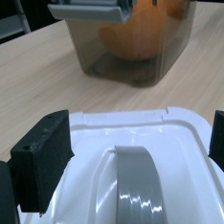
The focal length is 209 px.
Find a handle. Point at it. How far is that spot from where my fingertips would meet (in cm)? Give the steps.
Where the fingertips would meet: pixel (140, 122), depth: about 11.4 cm
Handle: pixel (137, 185), depth: about 11.7 cm
Ahead = object depth - fingertip depth = 11.7 - 11.4 = 0.3 cm
Right of the fingertips: about -0.1 cm
Down from the fingertips: about 3.5 cm
Distance = sqrt(ahead^2 + right^2 + down^2) = sqrt(0.3^2 + (-0.1)^2 + 3.5^2) = 3.5 cm
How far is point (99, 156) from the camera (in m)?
0.184
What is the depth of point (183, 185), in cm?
15.6
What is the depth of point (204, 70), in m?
0.308
